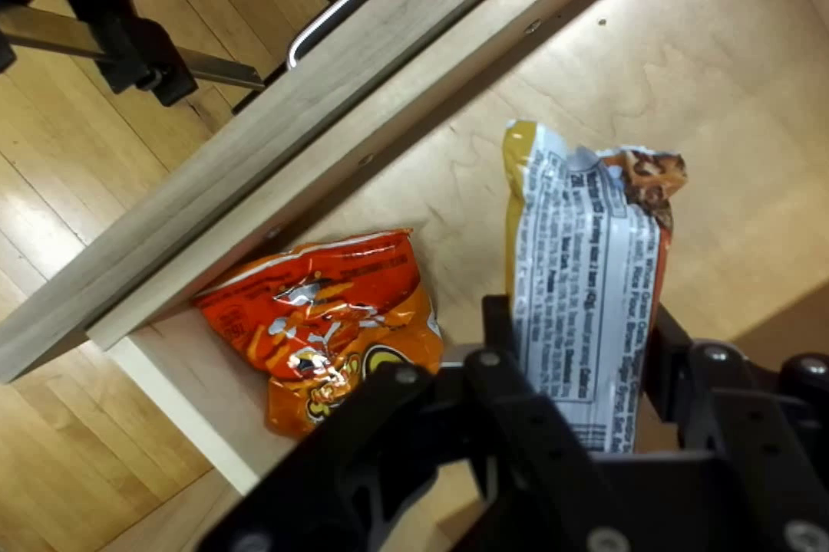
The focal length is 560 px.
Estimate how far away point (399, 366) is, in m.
0.122
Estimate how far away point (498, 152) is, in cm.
29.7
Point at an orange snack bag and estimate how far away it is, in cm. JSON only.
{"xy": [321, 311], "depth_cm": 29.4}
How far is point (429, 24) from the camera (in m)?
0.193
